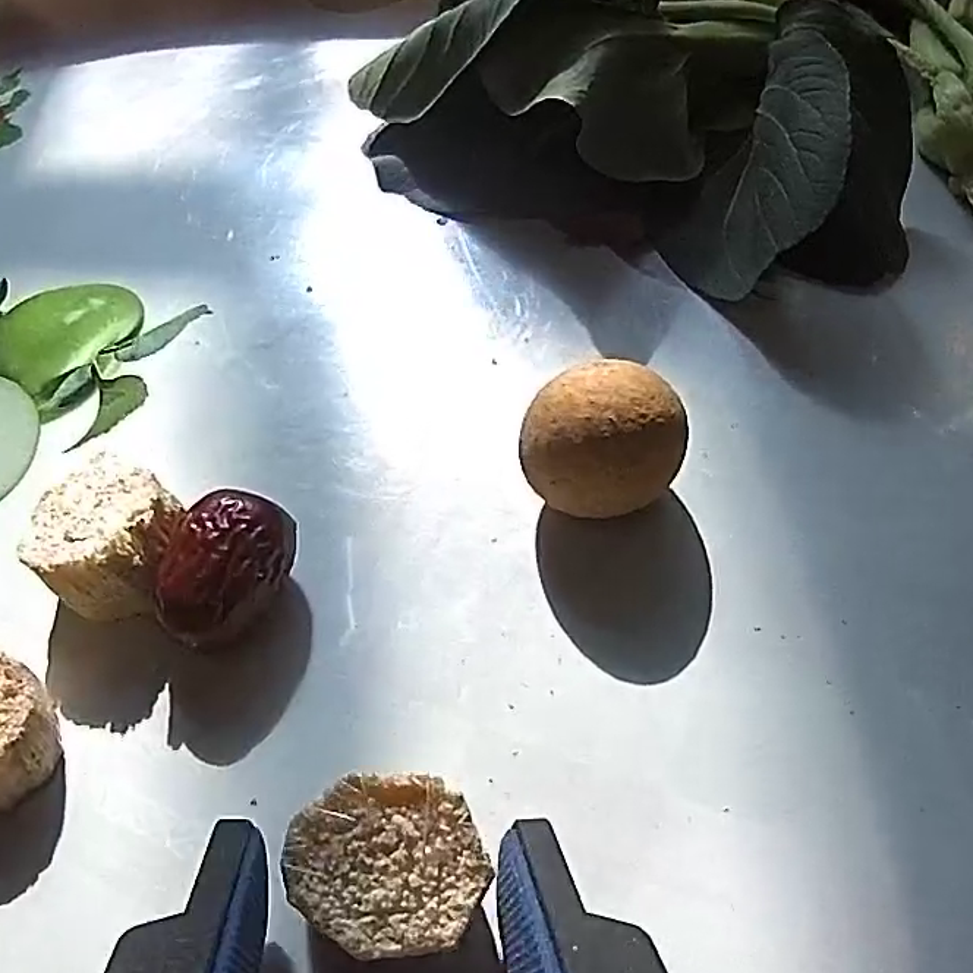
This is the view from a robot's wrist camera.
In terms of width, is the beige cake round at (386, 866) larger than 6 cm? Answer: no
Going by the photo, to move the beige cake round to where the red date is, would you go right or left? Answer: left
I'm curious, is the red date narrower than 0.9 cm? Answer: no
Tell me whether the beige cake round needs to go down or up in the image to reach the red date. Answer: up
